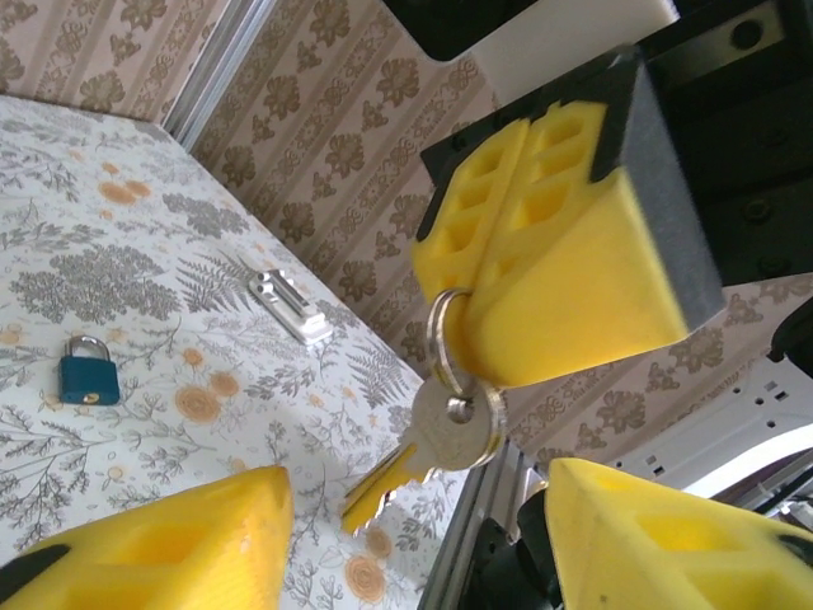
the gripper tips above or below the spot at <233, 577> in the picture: Above.
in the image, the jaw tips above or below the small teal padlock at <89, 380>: Below.
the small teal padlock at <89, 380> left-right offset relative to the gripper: Left by 23.8 cm.
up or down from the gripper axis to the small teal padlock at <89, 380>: Down.
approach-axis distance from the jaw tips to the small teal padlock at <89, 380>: 22.8 cm.
